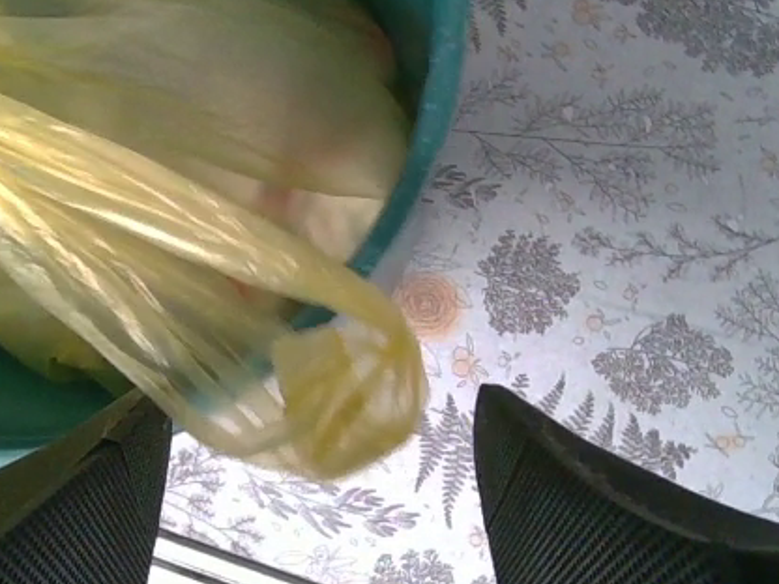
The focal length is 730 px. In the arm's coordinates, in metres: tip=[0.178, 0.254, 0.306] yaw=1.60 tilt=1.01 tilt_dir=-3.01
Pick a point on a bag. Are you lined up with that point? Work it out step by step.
Bag: pixel (0, 73)
Spot straight below the gripper: (324, 397)
Offset right in the picture ≈ -0.076 m
Offset up in the picture ≈ 0.077 m
Picture right, in the arm's axes = (cos(yaw), sin(yaw)) = (cos(1.60), sin(1.60)) = (-0.029, 1.000)
Picture up, in the arm's axes = (-sin(yaw), cos(yaw)) = (-1.000, -0.029)
Move = offset right × picture right + offset up × picture up = -0.076 × (-0.029, 1.000) + 0.077 × (-1.000, -0.029) = (-0.075, -0.078) m
Goal = tip + move = (0.178, 0.254) + (-0.075, -0.078) = (0.103, 0.176) m
Length of the move = √((-0.075)² + (-0.078)²) = 0.108 m
Lined up (within 0.02 m)? 0.108 ≥ 0.02, so no
